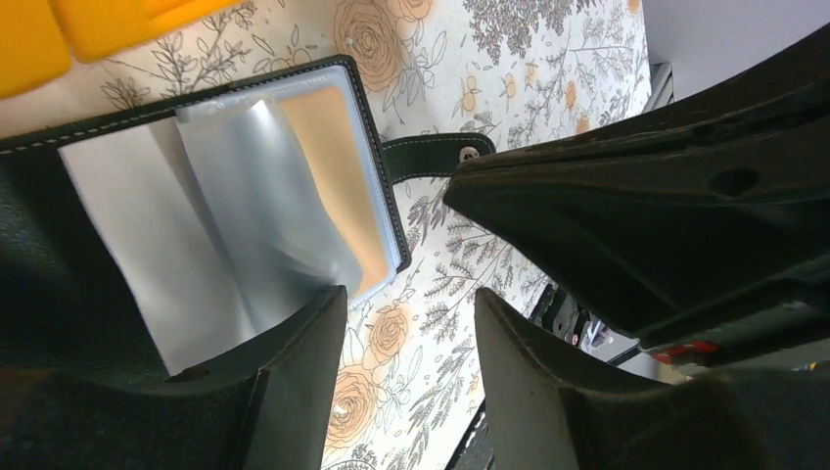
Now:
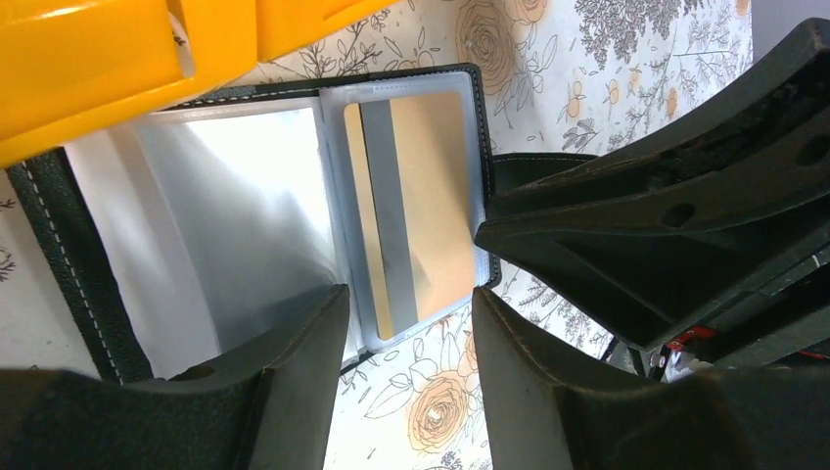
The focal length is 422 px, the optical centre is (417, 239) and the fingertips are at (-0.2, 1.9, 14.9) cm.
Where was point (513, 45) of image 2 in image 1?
[398, 42]
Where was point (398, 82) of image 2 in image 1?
[272, 86]
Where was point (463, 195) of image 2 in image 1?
[357, 187]
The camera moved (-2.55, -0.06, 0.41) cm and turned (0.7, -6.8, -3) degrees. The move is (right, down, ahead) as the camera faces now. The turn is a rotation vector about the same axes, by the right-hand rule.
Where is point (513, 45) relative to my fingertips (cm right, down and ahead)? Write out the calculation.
Match in image 1: (398, 42)
Lens distortion: small
Corrected for the turn = (398, 42) rotated by (-0.7, 6.8, 3) degrees = (458, 48)
Shift in x = 458 - 513 = -55 px
Pixels from centre = 458 - 417 = 41 px
Depth = (focal length · move right - pixels from centre · move ahead) / shift = (422 · (-2.55) - 41 · 0.41) / (-55) = (-1076.1 - 16.81) / (-55) = -1092.91 / (-55) = 19.9 cm
Right of the camera = (x - centre x) · depth / focal length = (513 - 417) · 19.9 / 422 = 4.5 cm
Down from the camera = (y - centre y) · depth / focal length = (45 - 239) · 19.9 / 422 = -9.1 cm
From the fingertips = (right, down, depth) - fingertips = (4.5, -9.1, 19.9) - (-0.2, 1.9, 14.9) = (4.7, -11.0, 5.0) cm
Between the fingers? no
